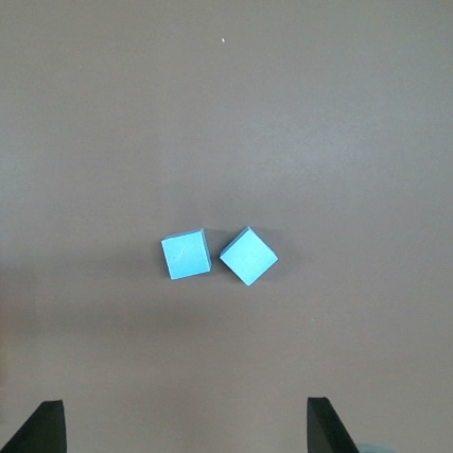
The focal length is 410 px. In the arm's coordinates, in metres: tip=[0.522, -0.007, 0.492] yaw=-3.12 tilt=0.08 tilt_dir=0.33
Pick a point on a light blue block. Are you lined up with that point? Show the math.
Light blue block: pixel (247, 255)
Spot straight below the gripper: (227, 254)
Error right in the image ≈ 0.028 m
Error up in the image ≈ -0.002 m
Image right, in the arm's axes = (cos(yaw), sin(yaw)) = (cos(-3.12), sin(-3.12)) = (-1.000, -0.022)
Image up, in the arm's axes = (-sin(yaw), cos(yaw)) = (0.022, -1.000)
Move = error right * image right + error up * image up = 0.028 * (-1.000, -0.022) + (-0.002) * (0.022, -1.000) = (-0.028, 0.001) m
Goal = tip + move = (0.522, -0.007) + (-0.028, 0.001) = (0.494, -0.006) m
Distance to move = sqrt((-0.028)^2 + 0.001^2) = 0.028 m
Lined up (within 0.02 m)? 0.028 >= 0.02, so no
